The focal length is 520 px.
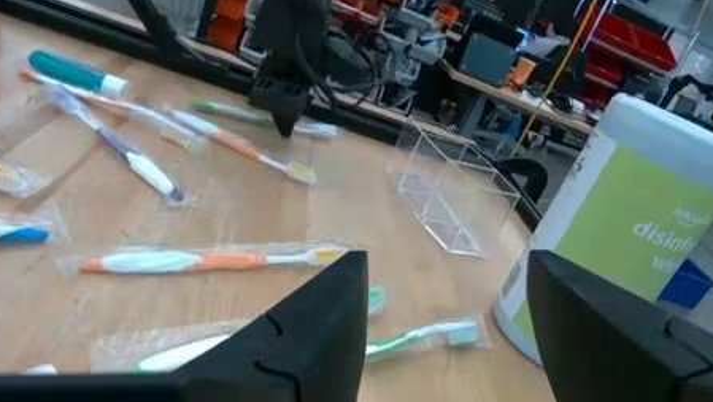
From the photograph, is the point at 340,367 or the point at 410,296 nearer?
the point at 340,367

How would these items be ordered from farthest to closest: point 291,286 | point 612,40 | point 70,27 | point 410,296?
point 612,40 → point 70,27 → point 410,296 → point 291,286

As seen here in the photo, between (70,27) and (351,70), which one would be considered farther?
(70,27)

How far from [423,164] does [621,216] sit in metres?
0.383

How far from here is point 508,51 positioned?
226.3cm

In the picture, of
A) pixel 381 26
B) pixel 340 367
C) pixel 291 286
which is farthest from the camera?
pixel 381 26

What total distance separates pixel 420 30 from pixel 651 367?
2.311m

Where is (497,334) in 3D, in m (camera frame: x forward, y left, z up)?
(0.422, -0.118, -0.111)

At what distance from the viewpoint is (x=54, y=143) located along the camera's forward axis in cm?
43.8

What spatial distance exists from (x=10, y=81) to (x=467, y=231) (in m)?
0.483

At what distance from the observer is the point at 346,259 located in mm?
99

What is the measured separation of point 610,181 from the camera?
0.344m

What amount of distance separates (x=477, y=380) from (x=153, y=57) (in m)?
0.568

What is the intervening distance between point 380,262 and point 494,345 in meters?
0.119

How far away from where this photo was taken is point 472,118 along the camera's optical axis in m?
2.519

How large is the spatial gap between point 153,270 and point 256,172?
0.200m

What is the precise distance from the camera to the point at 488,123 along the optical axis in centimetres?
263.6

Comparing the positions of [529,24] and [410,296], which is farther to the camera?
[529,24]

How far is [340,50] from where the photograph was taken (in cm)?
56.1

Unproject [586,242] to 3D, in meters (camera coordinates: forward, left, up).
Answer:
(0.361, -0.168, -0.030)

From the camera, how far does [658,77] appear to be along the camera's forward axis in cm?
435.5

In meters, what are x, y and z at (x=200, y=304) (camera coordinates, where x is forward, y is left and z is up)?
(0.335, 0.097, -0.065)

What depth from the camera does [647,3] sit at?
15.384ft
